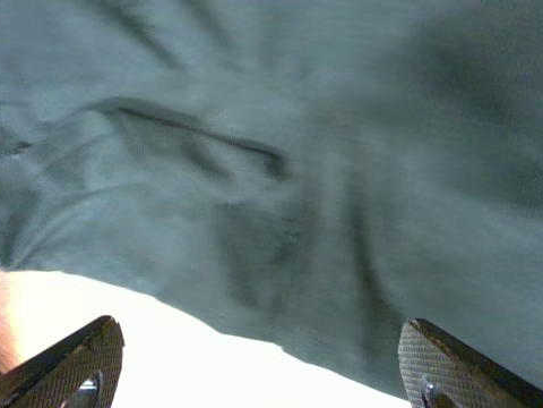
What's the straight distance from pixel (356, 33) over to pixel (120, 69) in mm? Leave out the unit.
115

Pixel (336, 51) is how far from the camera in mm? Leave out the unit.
150

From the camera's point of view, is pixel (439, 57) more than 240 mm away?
no

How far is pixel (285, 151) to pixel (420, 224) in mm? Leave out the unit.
65

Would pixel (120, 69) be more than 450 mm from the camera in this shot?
no

